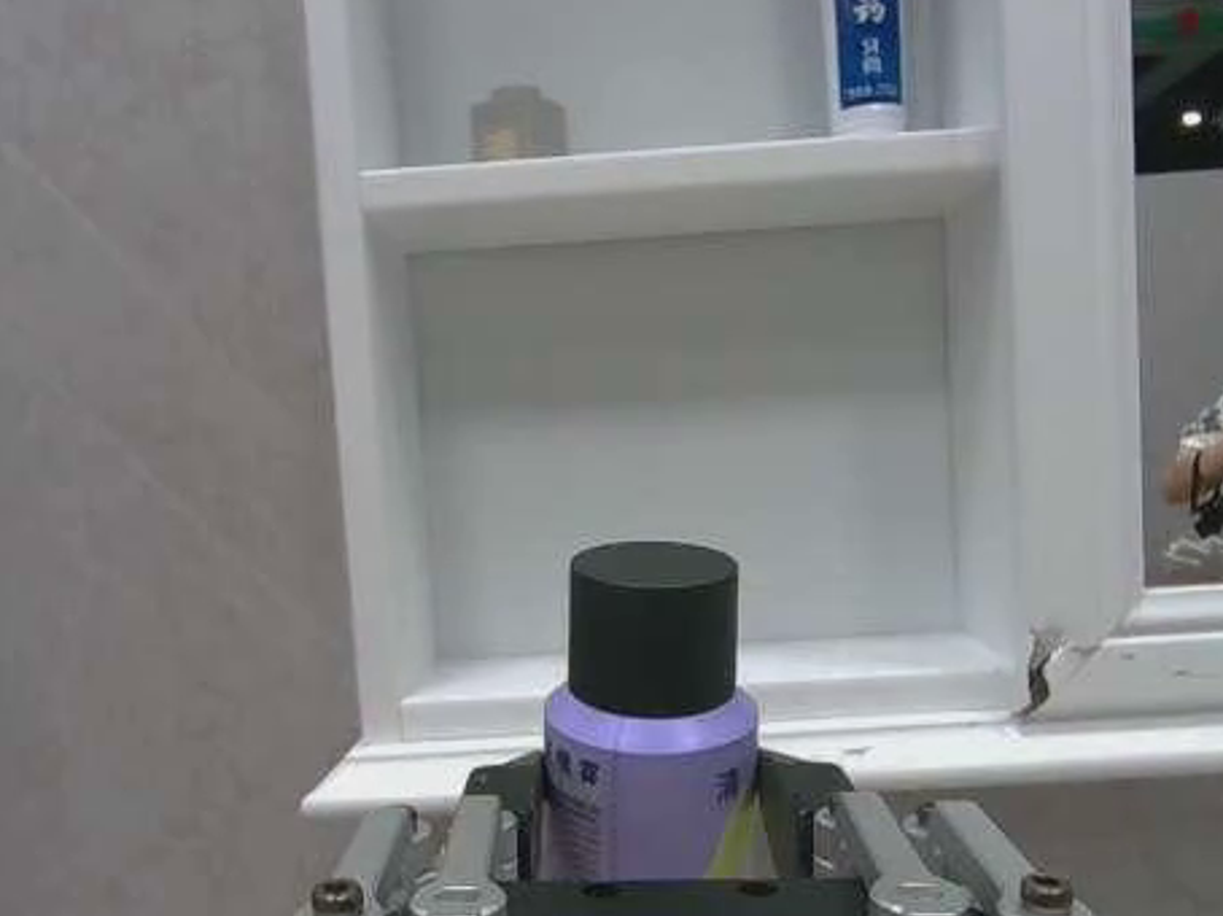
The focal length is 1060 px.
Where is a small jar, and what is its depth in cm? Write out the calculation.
Pixel: (518, 125)
Opposite edges: (470, 122), (567, 122)
Size in the image = 567 - 470 = 97 px
Physical size: about 4.4 cm
Depth = focal length * physical size / size in the image = 1060 * 4.4 / 97 = 48.1 cm
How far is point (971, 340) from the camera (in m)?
0.480
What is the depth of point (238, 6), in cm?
53.0
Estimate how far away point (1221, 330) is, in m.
0.456
